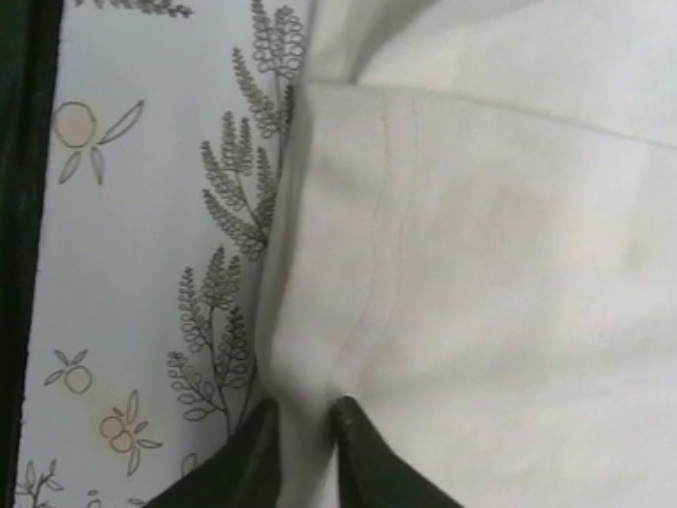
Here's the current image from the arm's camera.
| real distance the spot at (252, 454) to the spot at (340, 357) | 4 centimetres |
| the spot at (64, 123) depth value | 13 centimetres |
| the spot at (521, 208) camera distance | 15 centimetres |
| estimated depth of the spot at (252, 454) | 11 centimetres |
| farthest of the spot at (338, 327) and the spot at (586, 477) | The spot at (586, 477) |
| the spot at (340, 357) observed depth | 14 centimetres |
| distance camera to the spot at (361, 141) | 14 centimetres |
